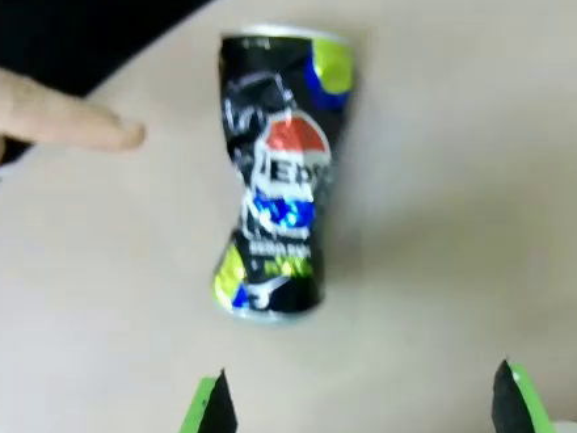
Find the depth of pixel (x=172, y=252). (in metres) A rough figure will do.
0.25 m
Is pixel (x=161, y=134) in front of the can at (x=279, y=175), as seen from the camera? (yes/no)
No
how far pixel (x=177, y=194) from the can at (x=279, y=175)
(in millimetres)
86 mm
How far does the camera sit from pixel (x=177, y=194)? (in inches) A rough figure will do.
10 in
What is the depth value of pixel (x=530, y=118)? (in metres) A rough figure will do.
0.18 m
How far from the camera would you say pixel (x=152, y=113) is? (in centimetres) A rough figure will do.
24 cm
